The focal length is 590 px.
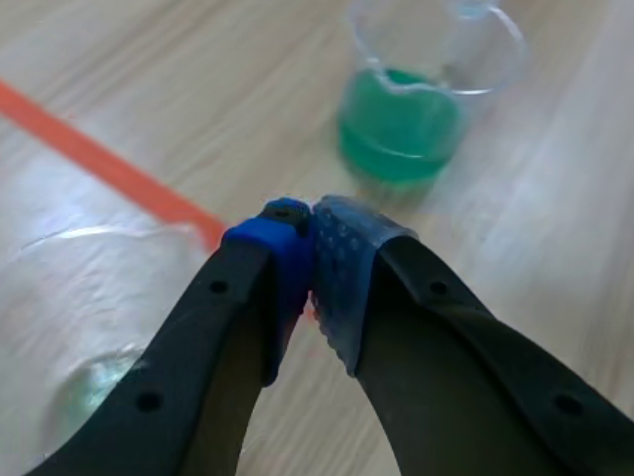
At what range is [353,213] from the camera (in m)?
0.121

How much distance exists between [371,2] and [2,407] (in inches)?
10.56

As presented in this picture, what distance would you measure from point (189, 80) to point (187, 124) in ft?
0.132

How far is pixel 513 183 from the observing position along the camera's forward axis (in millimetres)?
374

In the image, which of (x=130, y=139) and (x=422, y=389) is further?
(x=130, y=139)

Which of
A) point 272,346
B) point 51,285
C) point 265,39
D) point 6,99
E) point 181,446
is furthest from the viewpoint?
point 265,39

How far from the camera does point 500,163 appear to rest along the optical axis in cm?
38.0

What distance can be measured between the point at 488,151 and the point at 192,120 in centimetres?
18.9

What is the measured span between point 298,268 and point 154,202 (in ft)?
0.720

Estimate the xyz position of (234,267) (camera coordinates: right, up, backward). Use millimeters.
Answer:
(-14, -5, -99)

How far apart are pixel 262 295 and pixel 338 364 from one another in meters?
0.197

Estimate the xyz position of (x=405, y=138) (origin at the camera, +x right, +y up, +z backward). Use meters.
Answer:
(0.048, 0.054, -0.321)

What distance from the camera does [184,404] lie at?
69 millimetres

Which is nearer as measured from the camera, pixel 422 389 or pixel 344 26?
pixel 422 389

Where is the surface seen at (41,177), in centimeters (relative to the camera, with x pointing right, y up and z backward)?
(-15.5, 3.4, -31.7)

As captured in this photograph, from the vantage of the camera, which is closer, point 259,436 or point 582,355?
point 259,436

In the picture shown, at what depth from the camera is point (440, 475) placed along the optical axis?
0.293 feet

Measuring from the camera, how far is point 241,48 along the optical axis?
400 millimetres

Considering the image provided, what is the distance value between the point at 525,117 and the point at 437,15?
0.108 meters

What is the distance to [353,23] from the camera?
12.37 inches

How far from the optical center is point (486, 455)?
77mm

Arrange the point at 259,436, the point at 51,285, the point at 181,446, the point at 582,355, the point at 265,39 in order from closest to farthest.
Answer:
the point at 181,446 → the point at 51,285 → the point at 259,436 → the point at 582,355 → the point at 265,39

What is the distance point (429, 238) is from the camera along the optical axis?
1.114 feet
